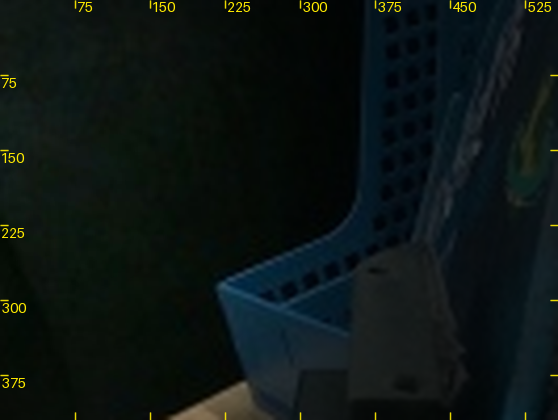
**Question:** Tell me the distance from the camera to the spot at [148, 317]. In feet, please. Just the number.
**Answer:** 4.6

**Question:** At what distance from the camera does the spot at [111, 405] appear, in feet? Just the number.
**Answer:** 4.5

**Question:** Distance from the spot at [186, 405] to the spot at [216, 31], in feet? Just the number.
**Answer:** 1.9

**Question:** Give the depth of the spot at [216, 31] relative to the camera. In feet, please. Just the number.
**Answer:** 4.5

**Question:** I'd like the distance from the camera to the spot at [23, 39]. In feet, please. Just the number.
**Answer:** 4.2

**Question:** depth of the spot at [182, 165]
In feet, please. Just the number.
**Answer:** 4.6

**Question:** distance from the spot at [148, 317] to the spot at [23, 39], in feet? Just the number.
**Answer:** 1.4

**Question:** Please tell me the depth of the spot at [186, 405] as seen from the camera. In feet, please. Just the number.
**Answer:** 4.7

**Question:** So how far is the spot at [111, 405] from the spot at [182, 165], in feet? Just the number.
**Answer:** 1.2

